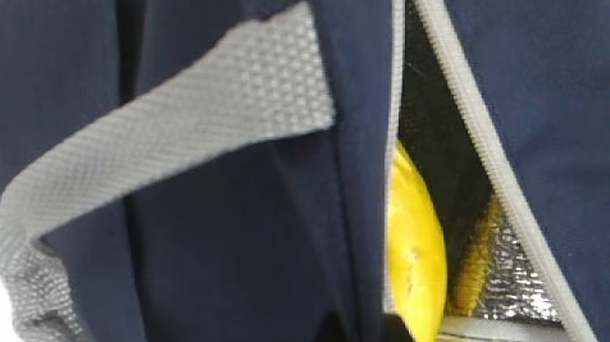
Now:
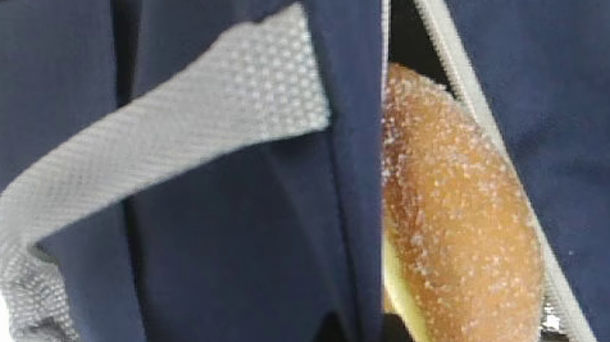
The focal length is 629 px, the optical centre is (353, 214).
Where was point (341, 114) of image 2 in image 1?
[346, 113]
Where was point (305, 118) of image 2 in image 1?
[310, 117]
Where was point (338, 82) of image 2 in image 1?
[345, 76]
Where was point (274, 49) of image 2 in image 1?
[281, 47]
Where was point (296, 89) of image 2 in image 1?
[302, 87]
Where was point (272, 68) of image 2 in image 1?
[278, 66]
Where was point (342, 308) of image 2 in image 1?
moved
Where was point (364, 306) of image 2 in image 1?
moved
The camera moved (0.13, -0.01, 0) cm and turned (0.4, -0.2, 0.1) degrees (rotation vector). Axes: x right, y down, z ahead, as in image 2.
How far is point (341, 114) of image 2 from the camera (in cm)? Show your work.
Same point in image 1: (346, 113)
Lens distortion: small
Without the rotation = (346, 113) rotated by (-0.4, 0.2, -0.1) degrees = (348, 118)
Parallax in x = 348 - 341 = 7 px, too small to triangulate
Depth by eye ≈ 9.6 cm
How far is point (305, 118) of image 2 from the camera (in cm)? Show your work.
Same point in image 1: (310, 117)
Lens distortion: small
Without the rotation = (310, 117) rotated by (-0.4, 0.2, -0.1) degrees = (312, 122)
Parallax in x = 312 - 305 = 7 px, too small to triangulate
Depth by eye ≈ 9.6 cm
